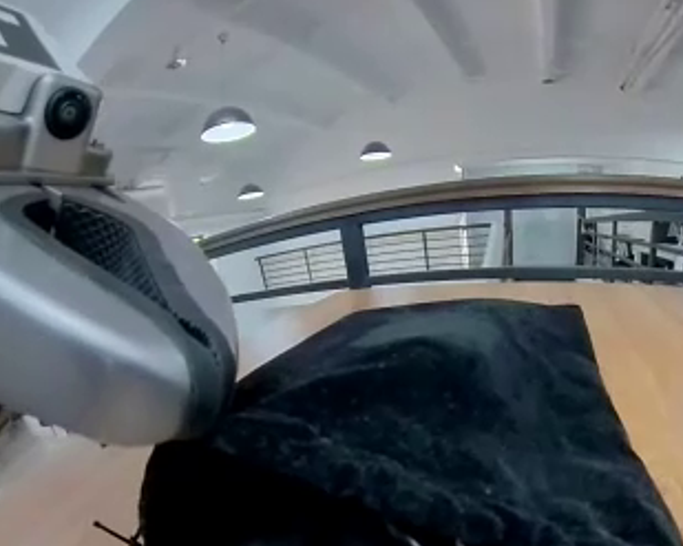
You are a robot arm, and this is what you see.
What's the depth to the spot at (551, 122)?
Maybe 476.7 cm.
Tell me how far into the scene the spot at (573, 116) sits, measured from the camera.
It's about 453.4 cm away.
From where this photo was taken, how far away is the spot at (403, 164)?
Somewhere near 619.2 cm.
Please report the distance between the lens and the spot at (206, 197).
It's roughly 657.5 cm from the lens.
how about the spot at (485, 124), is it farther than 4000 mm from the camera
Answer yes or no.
yes
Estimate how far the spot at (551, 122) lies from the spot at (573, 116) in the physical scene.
The distance is about 35.9 cm.
